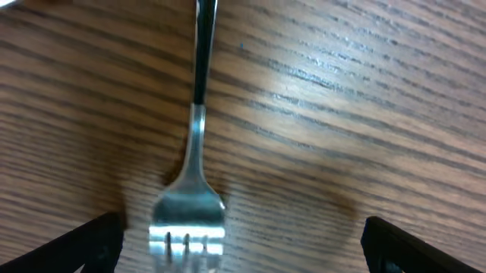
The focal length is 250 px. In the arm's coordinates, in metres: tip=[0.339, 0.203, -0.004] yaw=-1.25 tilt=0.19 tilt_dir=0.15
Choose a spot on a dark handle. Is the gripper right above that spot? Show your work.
Dark handle: at (202, 68)
Where the gripper would land: (241, 217)
Gap right in the picture ≈ -0.013 m
Gap up in the picture ≈ 0.058 m
Picture right, in the arm's axes = (cos(yaw), sin(yaw)) = (cos(-1.25), sin(-1.25)) = (0.315, -0.949)
Picture up, in the arm's axes = (-sin(yaw), cos(yaw)) = (0.949, 0.315)
Move = gap right * picture right + gap up * picture up = -0.013 * (0.315, -0.949) + 0.058 * (0.949, 0.315) = (0.051, 0.031) m
Target = tip + move = (0.339, 0.203) + (0.051, 0.031) = (0.390, 0.234) m
Distance to move = sqrt(0.051^2 + 0.031^2) = 0.060 m
Lined up (within 0.02 m)? 0.060 >= 0.02, so no
